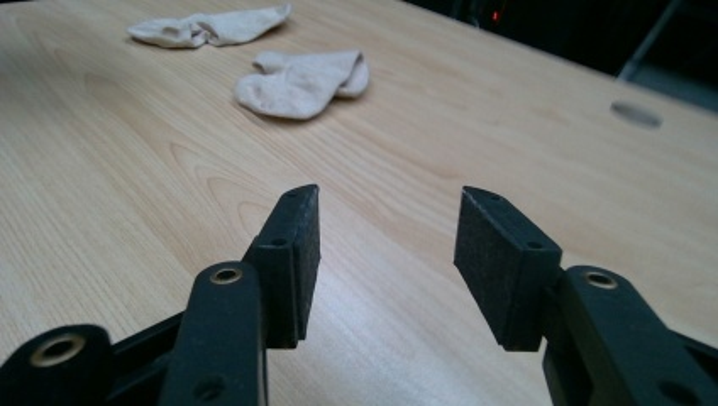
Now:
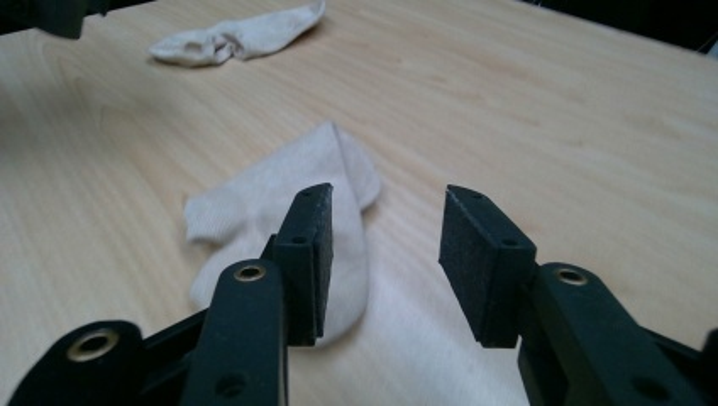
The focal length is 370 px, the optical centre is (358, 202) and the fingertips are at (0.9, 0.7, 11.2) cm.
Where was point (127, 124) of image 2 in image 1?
[112, 88]
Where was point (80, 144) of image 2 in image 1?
[67, 101]
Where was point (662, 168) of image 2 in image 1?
[556, 142]
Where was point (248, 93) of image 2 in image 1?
[224, 73]
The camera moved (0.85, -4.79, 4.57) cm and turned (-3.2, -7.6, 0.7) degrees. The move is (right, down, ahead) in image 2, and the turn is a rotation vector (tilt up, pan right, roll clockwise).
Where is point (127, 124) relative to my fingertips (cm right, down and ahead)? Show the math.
In image 1: (112, 88)
Lens distortion: small
Corrected for the turn = (112, 88) rotated by (3.2, 7.6, -0.7) degrees = (172, 77)
Disparity in y = 77 − 124 = -47 px
Pixels from centre = 77 − 202 = -125 px
Depth = (focal length × move down − pixels from centre × move ahead) / disparity = (370 × (-4.79) − (-125) × 4.57) / (-47) = (-1772.3 − (-571.25)) / (-47) = -1201.05 / (-47) = 25.6 cm
Right of the camera ≈ -16.2 cm
Down from the camera ≈ -5.5 cm
Offset = (right, down, depth) − fingertips = (-16.2, -5.5, 25.6) − (0.9, 0.7, 11.2) = (-17.1, -6.2, 14.4) cm
If I closed now, would that point be between the fingertips? no
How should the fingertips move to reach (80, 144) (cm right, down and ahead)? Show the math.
In image 1: (67, 101)
Lens distortion: small
Corrected for the turn = (67, 101) rotated by (3.2, 7.6, -0.7) degrees = (134, 91)
Disparity in x = 134 − 80 = 54 px
Pixels from centre = 134 − 358 = -224 px
Depth = (focal length × move right − pixels from centre × move ahead) / disparity = (370 × 0.85 − (-224) × 4.57) / 54 = (314.5 − (-1023.68)) / 54 = 1338.18 / 54 = 24.8 cm
Right of the camera ≈ -18.9 cm
Down from the camera ≈ -3.9 cm
Offset = (right, down, depth) − fingertips = (-18.9, -3.9, 24.8) − (0.9, 0.7, 11.2) = (-19.8, -4.6, 13.6) cm
If I closed now, would that point be between the fingertips? no
